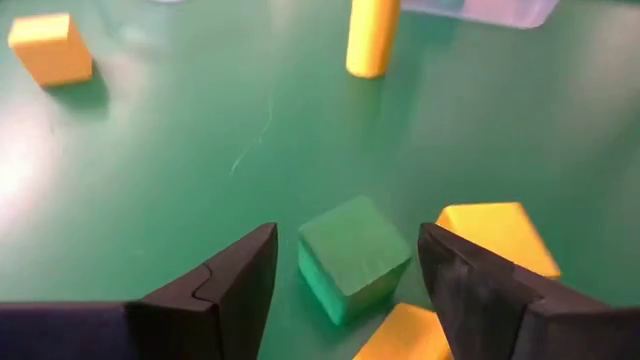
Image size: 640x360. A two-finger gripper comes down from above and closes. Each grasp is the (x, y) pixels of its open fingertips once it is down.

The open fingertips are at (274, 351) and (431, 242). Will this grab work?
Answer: No

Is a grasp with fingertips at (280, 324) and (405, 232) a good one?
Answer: Yes

